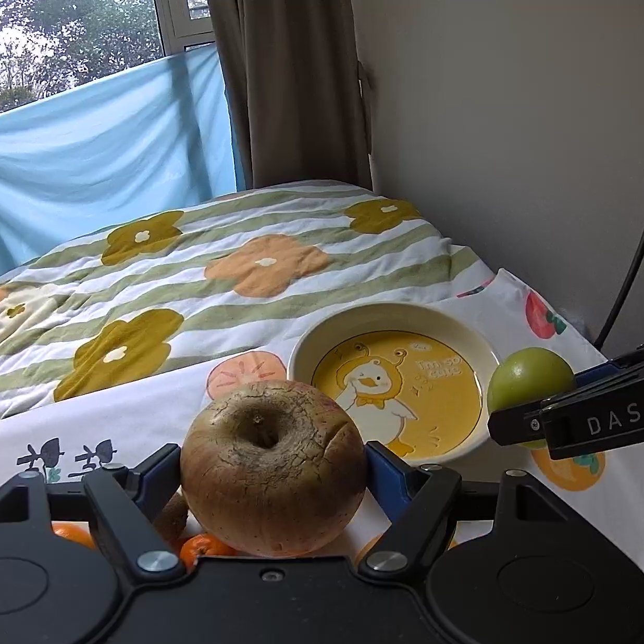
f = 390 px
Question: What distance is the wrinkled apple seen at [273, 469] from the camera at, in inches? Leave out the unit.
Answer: 4.7

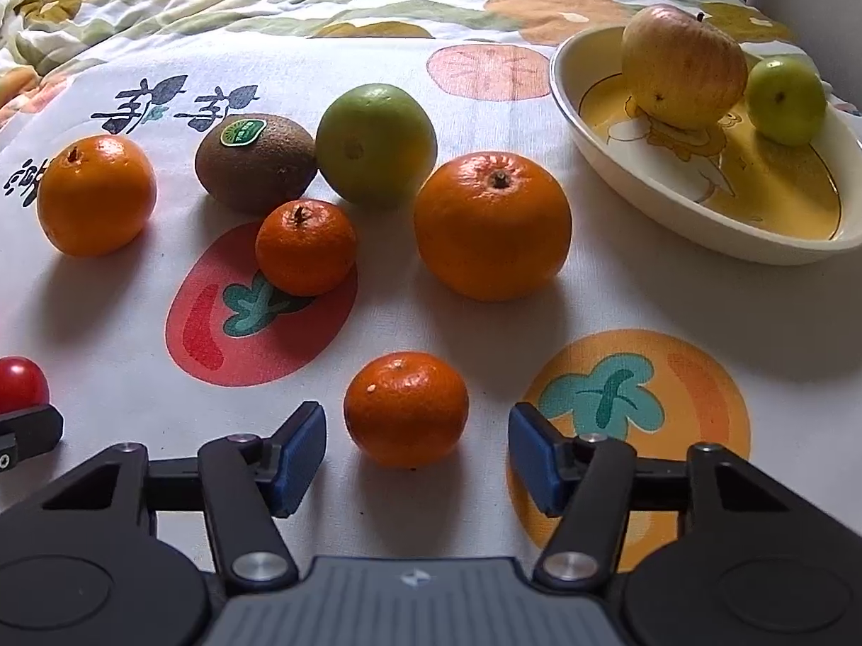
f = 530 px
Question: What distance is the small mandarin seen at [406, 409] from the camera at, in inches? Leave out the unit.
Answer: 5.6

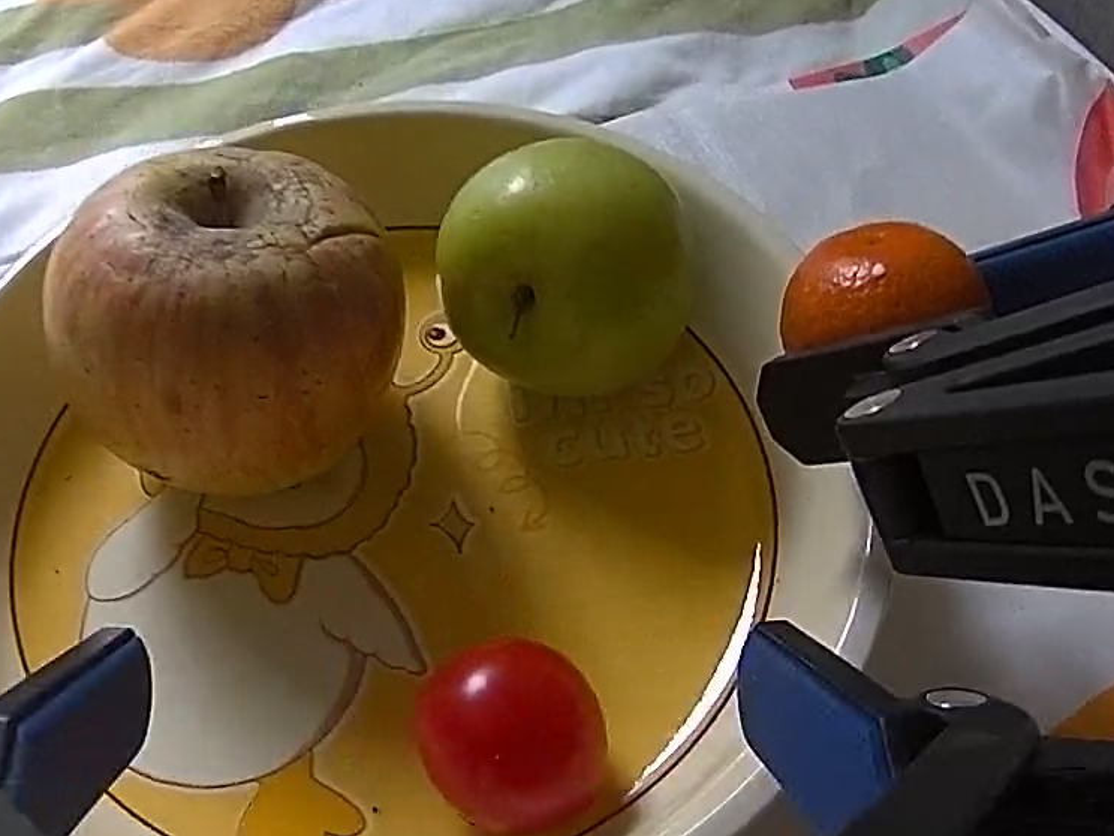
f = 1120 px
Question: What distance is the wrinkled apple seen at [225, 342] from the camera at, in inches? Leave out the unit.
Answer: 7.5

